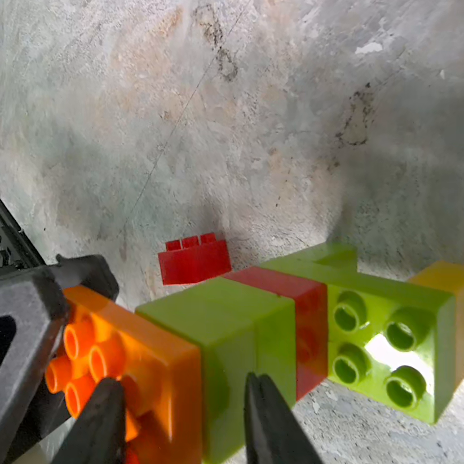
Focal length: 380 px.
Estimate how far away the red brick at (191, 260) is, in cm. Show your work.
True size ~ 4.2 cm
Opposite edges: (159, 267), (228, 252)
Apparent size = sqrt((228 - 159)**2 + (267 - 252)**2) = 71 px
Distance = focal length * true size / apparent size = 380 * 4.2 / 71 = 22.5 cm
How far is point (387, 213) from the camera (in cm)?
16.5
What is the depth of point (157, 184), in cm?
27.5
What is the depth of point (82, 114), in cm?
35.2
